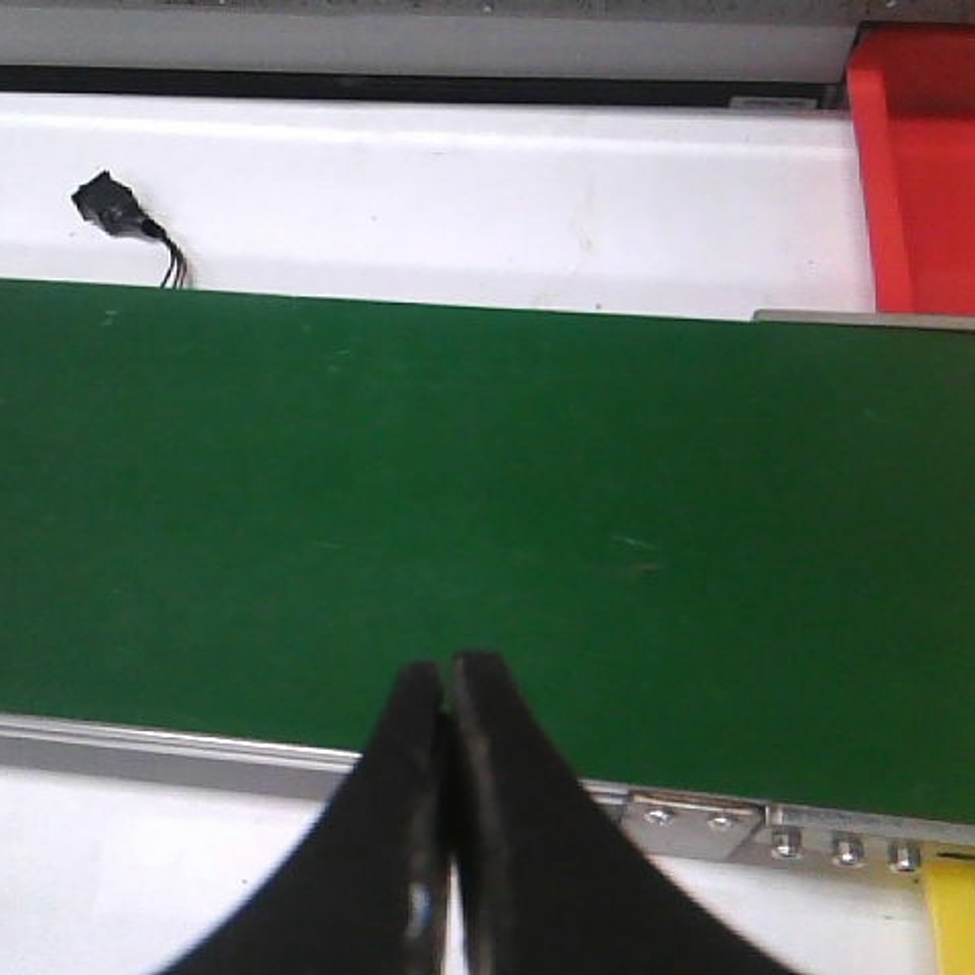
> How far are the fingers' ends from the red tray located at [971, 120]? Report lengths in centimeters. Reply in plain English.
The separation between the fingertips and the red tray located at [971, 120] measures 43.2cm.
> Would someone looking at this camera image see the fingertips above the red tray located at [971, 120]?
No.
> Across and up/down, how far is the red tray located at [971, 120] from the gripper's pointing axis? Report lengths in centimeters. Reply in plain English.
In the tool frame, pointing the fingers straight at the red tray located at [971, 120] calls for a shift of 22.4cm to the right and 5.7cm up.
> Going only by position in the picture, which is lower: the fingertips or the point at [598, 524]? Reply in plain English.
In the picture, the fingertips appear lower than the point at [598, 524].
